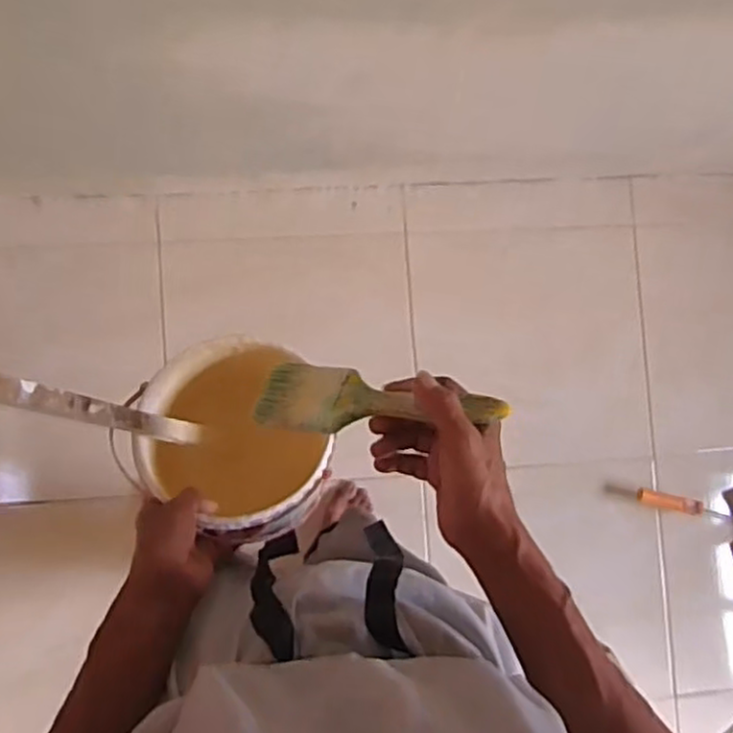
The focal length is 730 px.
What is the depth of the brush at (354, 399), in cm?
54.9
